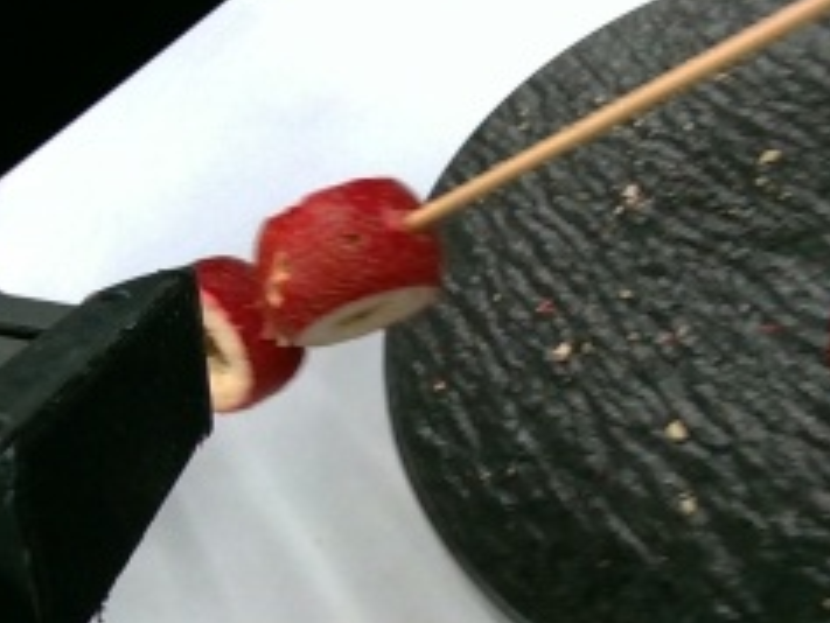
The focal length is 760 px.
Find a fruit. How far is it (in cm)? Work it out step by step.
Location: (348, 267)
Endpoints: (264, 284), (436, 235)
Size in pixels = sqrt((436 - 264)**2 + (284 - 235)**2) = 179 px
Physical size ~ 3.0 cm
Depth = focal length * physical size / size in pixels = 760 * 3.0 / 179 = 12.7 cm
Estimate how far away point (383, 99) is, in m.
0.327
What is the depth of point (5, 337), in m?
0.171
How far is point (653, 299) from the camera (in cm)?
19.1
